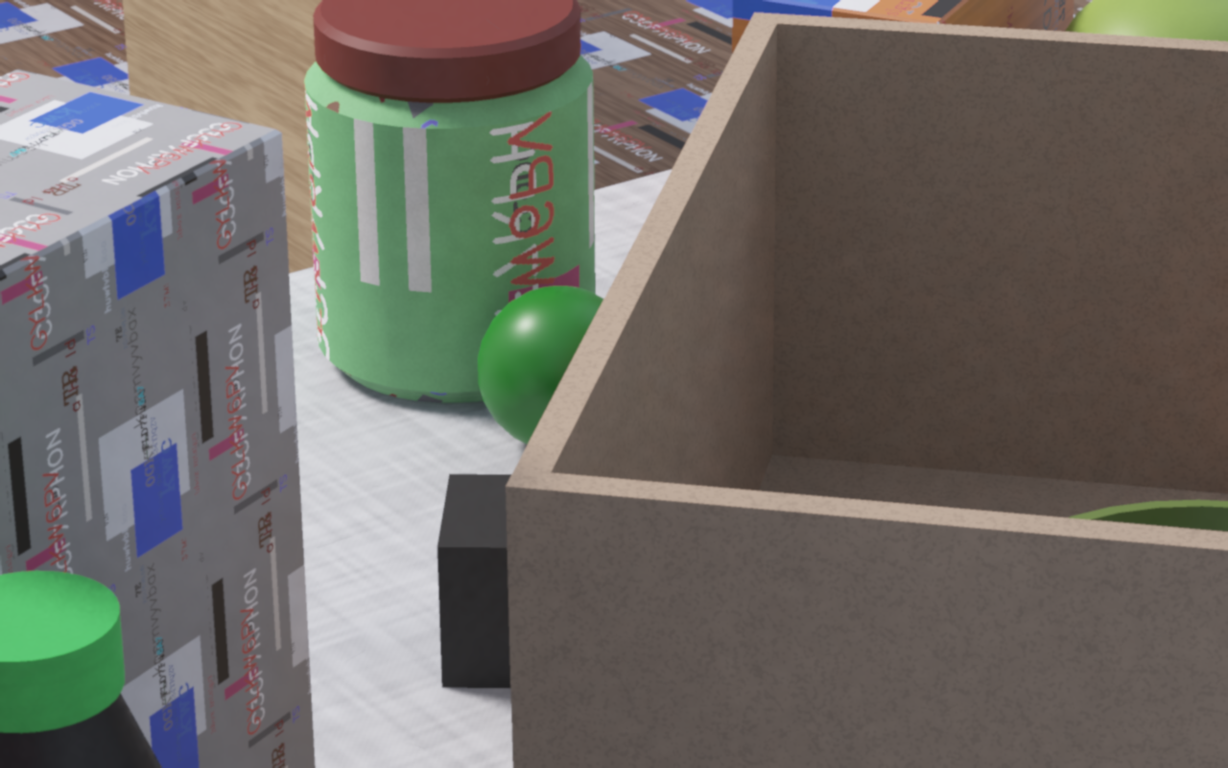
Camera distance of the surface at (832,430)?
about 897 millimetres
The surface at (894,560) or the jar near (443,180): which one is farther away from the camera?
the jar near (443,180)
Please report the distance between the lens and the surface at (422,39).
about 901 millimetres
